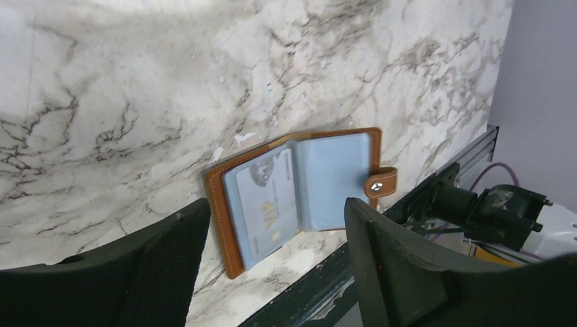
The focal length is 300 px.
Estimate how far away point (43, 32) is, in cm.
13.0
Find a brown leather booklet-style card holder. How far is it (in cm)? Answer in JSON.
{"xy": [279, 189], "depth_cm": 24.5}
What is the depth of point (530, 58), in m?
0.584
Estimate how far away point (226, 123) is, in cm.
20.5
